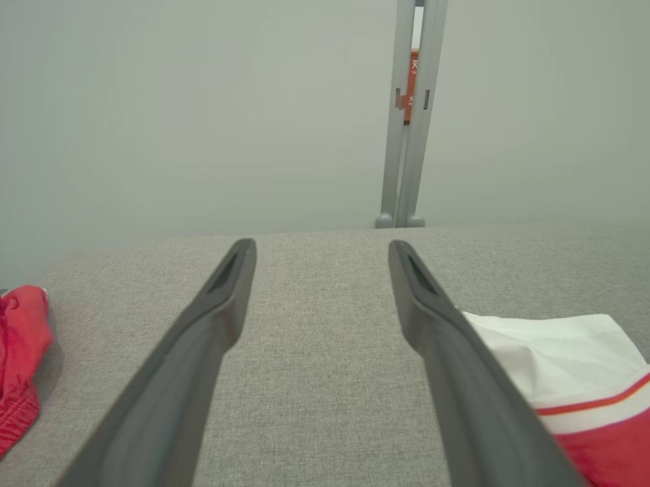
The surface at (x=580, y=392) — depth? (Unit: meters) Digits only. 0.178
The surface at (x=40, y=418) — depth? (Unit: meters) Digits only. 0.205
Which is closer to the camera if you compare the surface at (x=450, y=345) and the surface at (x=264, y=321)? surface at (x=450, y=345)
